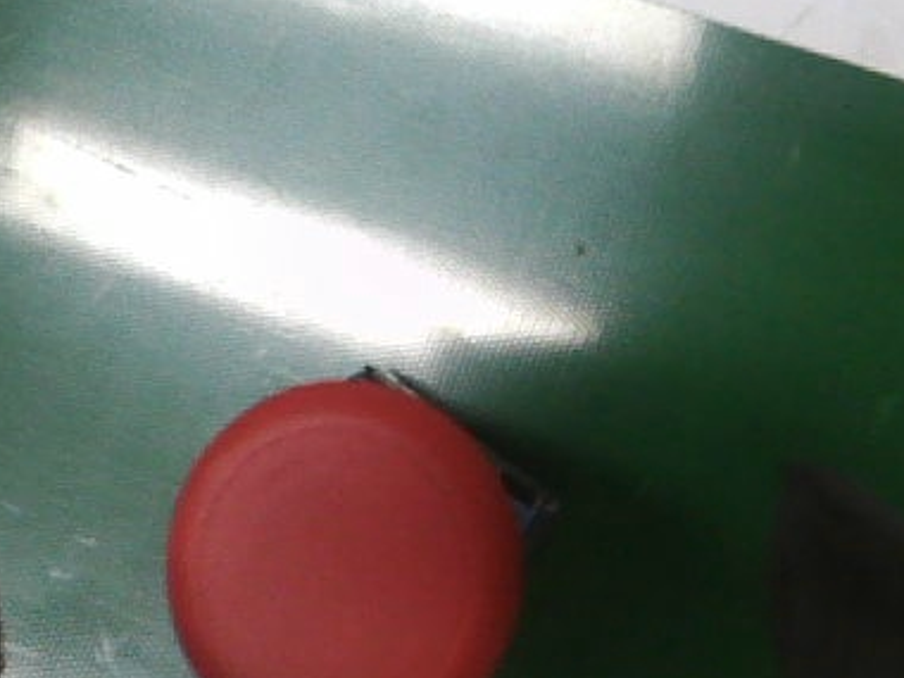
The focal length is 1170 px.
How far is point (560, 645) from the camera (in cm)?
18.6
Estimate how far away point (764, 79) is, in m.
0.192
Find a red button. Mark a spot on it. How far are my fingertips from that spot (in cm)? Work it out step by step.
Where the fingertips would meet: at (402, 570), depth: about 11.7 cm
Red button: at (346, 548), depth: about 12.5 cm
Ahead = object depth - fingertip depth = 12.5 - 11.7 = 0.8 cm
Right of the fingertips: about -0.6 cm
Down from the fingertips: about 0.0 cm
Total distance = sqrt(ahead^2 + right^2 + down^2) = sqrt(0.8^2 + (-0.6)^2 + 0.0^2) = 1.0 cm
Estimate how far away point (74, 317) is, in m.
0.205
